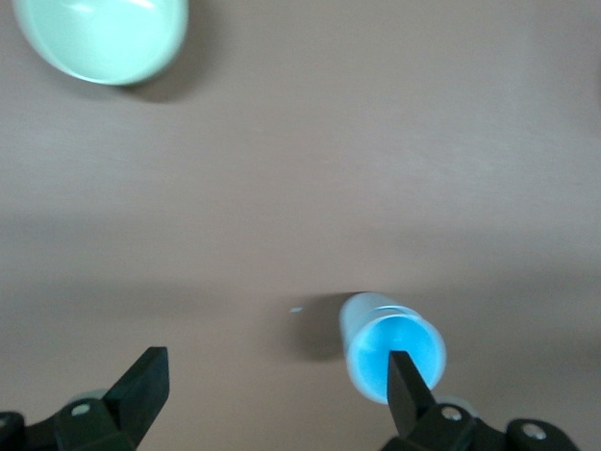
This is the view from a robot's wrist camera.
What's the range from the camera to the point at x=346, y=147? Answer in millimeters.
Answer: 402
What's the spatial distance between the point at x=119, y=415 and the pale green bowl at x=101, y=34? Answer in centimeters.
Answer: 36.9
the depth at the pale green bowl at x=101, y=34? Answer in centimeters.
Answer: 35.7
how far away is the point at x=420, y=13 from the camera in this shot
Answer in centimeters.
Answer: 39.2
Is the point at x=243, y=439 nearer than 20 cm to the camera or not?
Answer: no
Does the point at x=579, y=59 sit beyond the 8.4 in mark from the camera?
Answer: yes
